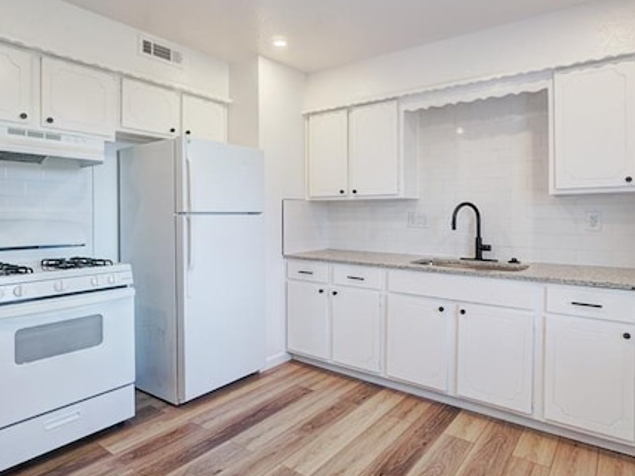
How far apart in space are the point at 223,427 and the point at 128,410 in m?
0.55

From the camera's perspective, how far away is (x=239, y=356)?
3145 millimetres

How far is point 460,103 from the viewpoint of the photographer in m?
3.15

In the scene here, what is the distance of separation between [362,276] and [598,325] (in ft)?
4.79

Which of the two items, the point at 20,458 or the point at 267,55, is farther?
the point at 267,55

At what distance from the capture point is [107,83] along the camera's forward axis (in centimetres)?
279

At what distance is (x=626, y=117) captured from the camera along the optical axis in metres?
2.34

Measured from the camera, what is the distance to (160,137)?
10.3 ft

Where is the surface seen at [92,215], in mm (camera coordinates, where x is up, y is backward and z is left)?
(159, -2998, 1553)

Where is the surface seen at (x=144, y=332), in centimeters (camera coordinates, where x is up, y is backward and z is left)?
(-65, -302, 119)

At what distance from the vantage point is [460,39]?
9.72 ft

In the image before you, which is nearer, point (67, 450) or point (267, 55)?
point (67, 450)

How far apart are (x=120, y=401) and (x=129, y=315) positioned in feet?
1.58

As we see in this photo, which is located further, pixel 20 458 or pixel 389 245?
pixel 389 245

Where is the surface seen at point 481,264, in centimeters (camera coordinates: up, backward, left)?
(-18, -304, -116)

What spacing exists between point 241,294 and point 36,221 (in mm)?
1366

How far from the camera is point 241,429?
2548 mm

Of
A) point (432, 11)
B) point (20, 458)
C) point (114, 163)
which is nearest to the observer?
point (20, 458)

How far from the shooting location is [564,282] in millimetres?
2297

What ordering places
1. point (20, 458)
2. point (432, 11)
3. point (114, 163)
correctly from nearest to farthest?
point (20, 458) < point (432, 11) < point (114, 163)

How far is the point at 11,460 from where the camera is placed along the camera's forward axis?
6.82 feet

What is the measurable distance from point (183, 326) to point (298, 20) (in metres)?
2.12

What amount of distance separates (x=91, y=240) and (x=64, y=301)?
87 cm
